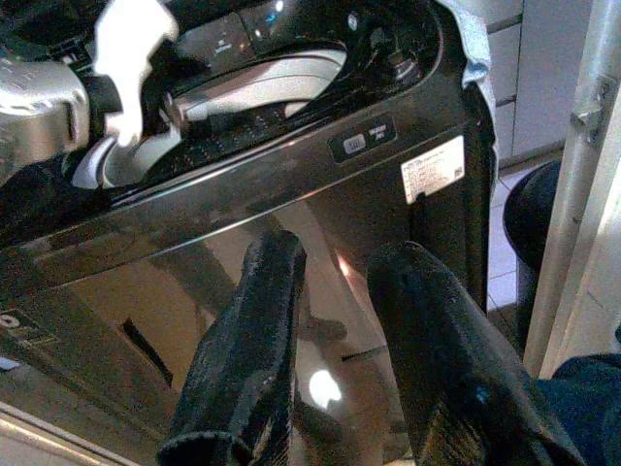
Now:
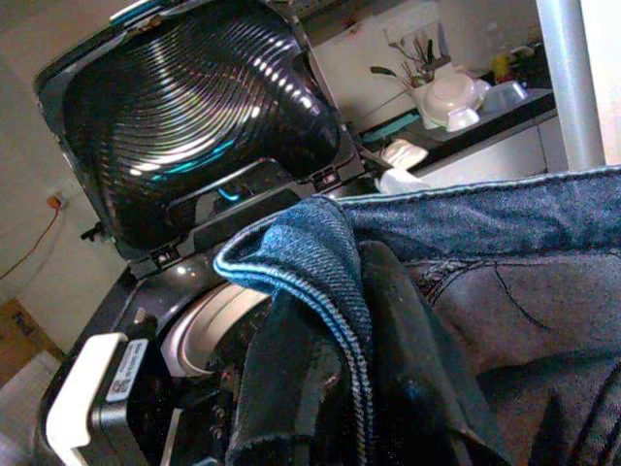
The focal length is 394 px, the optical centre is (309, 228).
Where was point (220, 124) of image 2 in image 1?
out of view
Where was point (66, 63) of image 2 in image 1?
out of view
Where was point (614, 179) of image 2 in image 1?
moved
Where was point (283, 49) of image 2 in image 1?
out of view
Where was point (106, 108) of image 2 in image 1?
out of view
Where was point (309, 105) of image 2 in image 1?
out of view
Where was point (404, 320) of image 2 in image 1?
on the gripper
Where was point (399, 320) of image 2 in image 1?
on the gripper
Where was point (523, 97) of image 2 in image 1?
out of view
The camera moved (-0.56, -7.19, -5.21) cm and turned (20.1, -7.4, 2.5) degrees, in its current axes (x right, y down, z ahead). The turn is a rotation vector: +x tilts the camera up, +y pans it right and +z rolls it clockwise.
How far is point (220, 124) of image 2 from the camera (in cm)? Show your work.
Same point in image 1: out of view, so can't triangulate
Depth by eye ≈ 64.8 cm
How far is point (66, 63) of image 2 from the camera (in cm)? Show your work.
Same point in image 1: out of view, so can't triangulate
Depth by eye ≈ 64.4 cm
